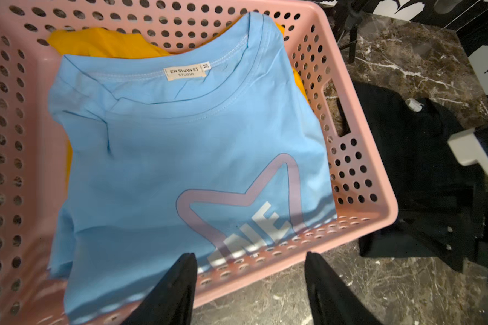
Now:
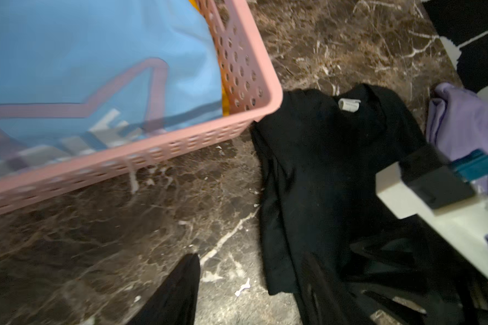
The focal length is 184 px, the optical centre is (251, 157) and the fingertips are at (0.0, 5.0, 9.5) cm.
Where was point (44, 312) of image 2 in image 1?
out of view
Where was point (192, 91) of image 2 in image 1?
[315, 186]
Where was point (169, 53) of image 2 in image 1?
[294, 149]
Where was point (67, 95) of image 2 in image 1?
[232, 185]
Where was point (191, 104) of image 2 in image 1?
[316, 199]
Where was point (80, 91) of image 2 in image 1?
[240, 182]
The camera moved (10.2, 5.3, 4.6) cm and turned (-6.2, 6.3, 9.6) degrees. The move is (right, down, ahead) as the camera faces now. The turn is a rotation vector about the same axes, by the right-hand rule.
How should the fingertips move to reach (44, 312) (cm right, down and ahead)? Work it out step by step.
In image 1: out of view, so can't triangulate
Depth by eye ≈ 13.9 cm
Right of the camera ≈ -15.7 cm
Down from the camera ≈ 11.1 cm
Offset = (right, down, depth) - fingertips = (-15.7, 11.1, 13.9) - (0.0, 5.0, 9.5) = (-15.7, 6.1, 4.4) cm
If I closed now, would that point be between the fingertips? no
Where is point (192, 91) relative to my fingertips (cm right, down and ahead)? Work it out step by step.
In image 1: (315, 186)
Lens distortion: small
Without the rotation = (315, 186) rotated by (6.2, -6.3, -9.6) degrees = (295, 156)
Shift in x = 295 - 192 = 103 px
Pixels from centre = 295 - 251 = 44 px
Depth = (focal length · move right - pixels from centre · move ahead) / shift = (184 · 10.2 - 44 · 4.6) / 103 = (1876.8 - 202.4) / 103 = 1674.4 / 103 = 16.3 cm
Right of the camera ≈ -5.1 cm
Down from the camera ≈ -5.5 cm
Offset = (right, down, depth) - fingertips = (-5.1, -5.5, 16.3) - (0.0, 5.0, 9.5) = (-5.1, -10.5, 6.8) cm
If I closed now, would that point be between the fingertips? no
